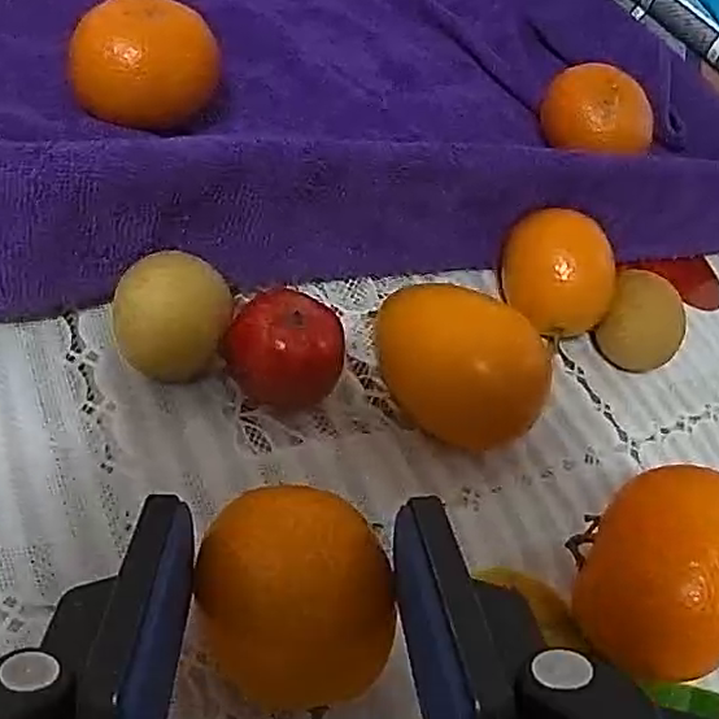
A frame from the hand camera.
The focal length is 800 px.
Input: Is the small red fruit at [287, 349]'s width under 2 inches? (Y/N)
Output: Y
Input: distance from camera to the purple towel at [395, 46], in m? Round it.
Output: 0.29 metres
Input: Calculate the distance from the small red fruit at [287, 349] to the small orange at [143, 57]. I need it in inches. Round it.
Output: 3 inches
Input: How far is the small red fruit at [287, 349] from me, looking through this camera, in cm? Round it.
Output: 15 centimetres
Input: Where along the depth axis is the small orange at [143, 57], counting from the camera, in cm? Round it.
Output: 19 centimetres
